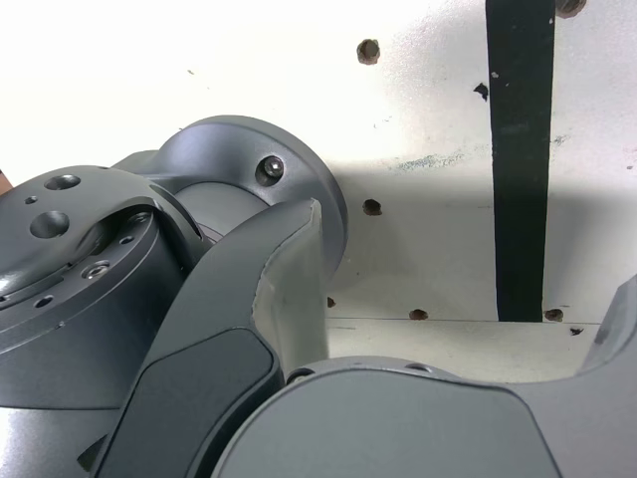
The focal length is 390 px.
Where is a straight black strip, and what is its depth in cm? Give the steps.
Position in the image: (523, 160)
Endpoints: (493, 161), (548, 161)
Size in pixels = 548 - 493 = 55 px
Actual size: about 2.0 cm
Distance from the camera = focal length * actual size / size in pixels = 390 * 2.0 / 55 = 14.2 cm
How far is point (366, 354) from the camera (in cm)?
24.3
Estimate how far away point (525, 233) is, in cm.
16.8
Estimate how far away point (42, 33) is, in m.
0.176
